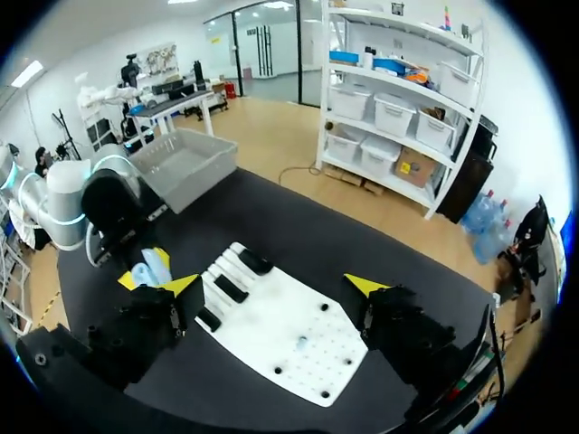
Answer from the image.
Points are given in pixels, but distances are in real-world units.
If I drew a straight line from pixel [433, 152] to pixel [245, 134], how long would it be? ~2.14 meters
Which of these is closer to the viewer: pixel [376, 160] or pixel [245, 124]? Pixel [376, 160], I think.
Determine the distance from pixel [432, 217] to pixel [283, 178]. Around 1.44 meters.
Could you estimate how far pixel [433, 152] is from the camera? That's 0.97 meters.
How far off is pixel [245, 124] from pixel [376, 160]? That's roughly 1.99 meters.
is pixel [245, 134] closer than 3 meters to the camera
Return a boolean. True
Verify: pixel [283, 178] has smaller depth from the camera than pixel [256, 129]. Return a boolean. True
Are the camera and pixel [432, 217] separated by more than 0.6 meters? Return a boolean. True
